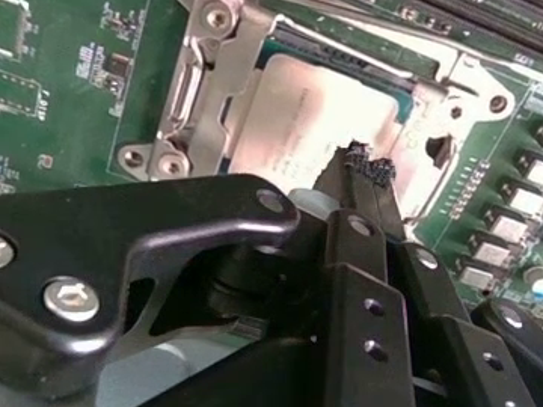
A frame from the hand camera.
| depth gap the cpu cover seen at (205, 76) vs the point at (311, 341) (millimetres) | 76 |
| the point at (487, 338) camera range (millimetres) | 97 |
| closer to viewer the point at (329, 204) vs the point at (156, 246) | point at (156, 246) |
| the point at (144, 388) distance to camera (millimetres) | 200 |
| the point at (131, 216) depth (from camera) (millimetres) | 92 |
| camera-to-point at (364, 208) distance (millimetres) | 138 |
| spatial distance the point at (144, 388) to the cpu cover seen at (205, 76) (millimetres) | 105 |
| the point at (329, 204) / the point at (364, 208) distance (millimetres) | 9 |
